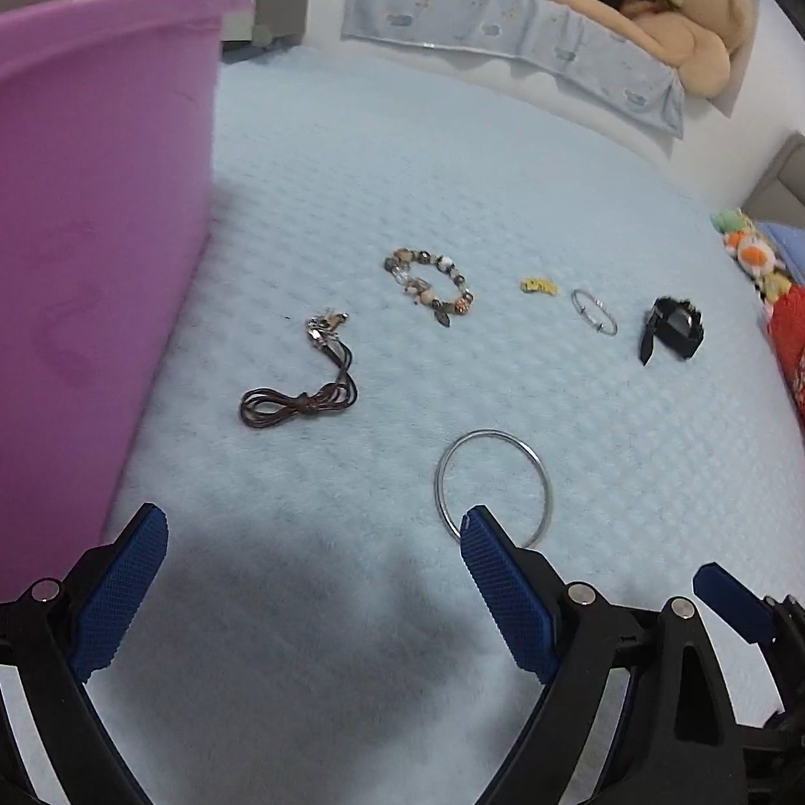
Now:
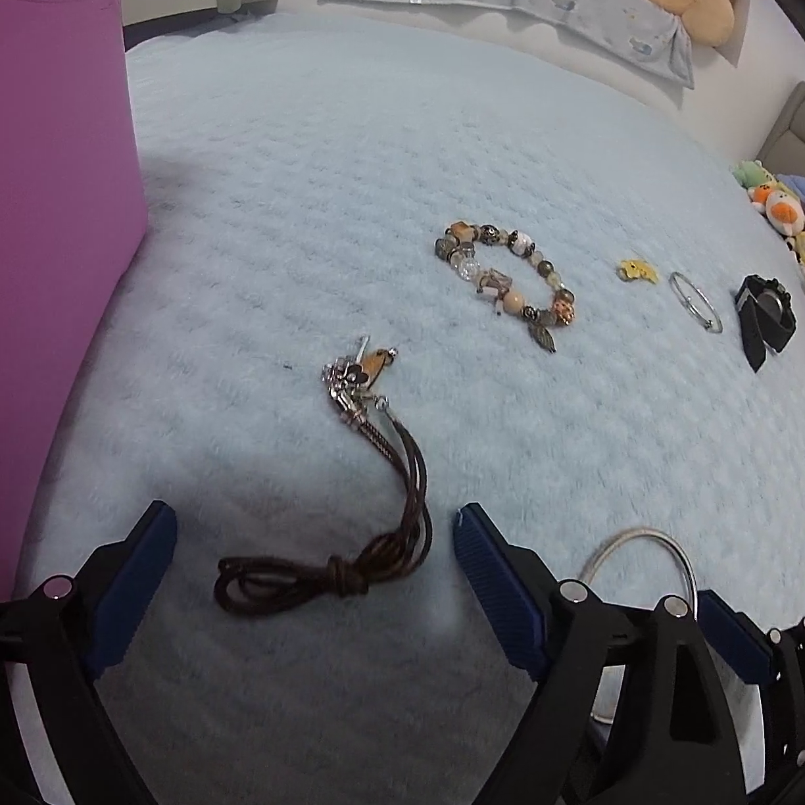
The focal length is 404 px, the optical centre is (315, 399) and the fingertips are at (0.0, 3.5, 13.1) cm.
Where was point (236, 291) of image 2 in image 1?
[261, 277]
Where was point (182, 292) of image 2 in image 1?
[227, 275]
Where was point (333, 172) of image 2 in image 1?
[327, 210]
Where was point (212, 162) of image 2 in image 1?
[246, 193]
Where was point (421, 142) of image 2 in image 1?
[395, 191]
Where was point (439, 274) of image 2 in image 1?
[383, 279]
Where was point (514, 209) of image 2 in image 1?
[450, 242]
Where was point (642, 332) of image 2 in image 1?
[527, 324]
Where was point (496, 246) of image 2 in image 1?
[427, 265]
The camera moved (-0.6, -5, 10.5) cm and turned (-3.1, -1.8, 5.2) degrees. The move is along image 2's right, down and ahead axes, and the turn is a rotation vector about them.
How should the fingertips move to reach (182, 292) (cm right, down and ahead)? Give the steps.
Same point in image 1: (227, 275)
Lens distortion: small
With the camera's turn undone = (227, 275) rotated by (3.1, 1.8, -5.2) degrees = (227, 260)
Disparity in x = 227 - 182 = 45 px
Pixels from centre = 227 - 315 = -88 px
Depth = (focal length * move right - pixels from centre * move ahead) / disparity = (404 * (-0.6) - (-88) * 10.5) / 45 = (-242.4 - (-924)) / 45 = 681.6 / 45 = 15.1 cm
Right of the camera: about -5.3 cm
Down from the camera: about -4.3 cm
Offset = (right, down, depth) - fingertips = (-5.3, -4.3, 15.1) - (0.0, 3.5, 13.1) = (-5.3, -7.8, 2.0) cm
Would closing now pinch that exact spot? no
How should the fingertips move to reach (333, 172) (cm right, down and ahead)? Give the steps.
Same point in image 1: (327, 210)
Lens distortion: too large to triangulate
Depth by eye: about 20.3 cm
Right of the camera: about 1.0 cm
Down from the camera: about -12.8 cm
Offset = (right, down, depth) - fingertips = (1.0, -12.8, 20.3) - (0.0, 3.5, 13.1) = (1.0, -16.3, 7.2) cm
Would closing now pinch that exact spot? no
